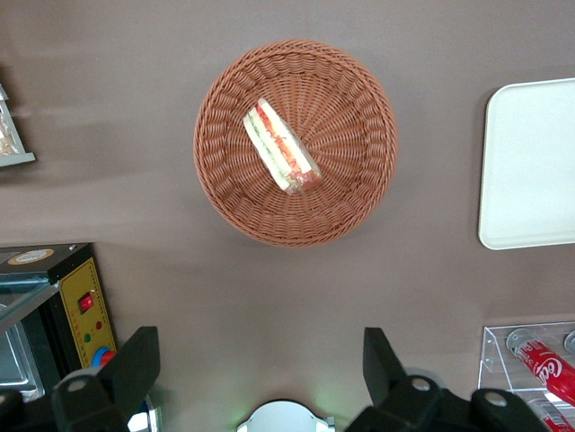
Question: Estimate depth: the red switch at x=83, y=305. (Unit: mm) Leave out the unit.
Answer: 560

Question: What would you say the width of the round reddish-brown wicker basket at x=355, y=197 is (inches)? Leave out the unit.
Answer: 11.5

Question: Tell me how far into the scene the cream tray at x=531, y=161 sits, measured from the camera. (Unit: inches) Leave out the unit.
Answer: 21.9

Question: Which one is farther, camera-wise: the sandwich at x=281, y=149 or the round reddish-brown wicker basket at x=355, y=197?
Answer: round reddish-brown wicker basket

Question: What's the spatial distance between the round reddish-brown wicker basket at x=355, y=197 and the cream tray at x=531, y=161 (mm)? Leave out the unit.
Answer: 291

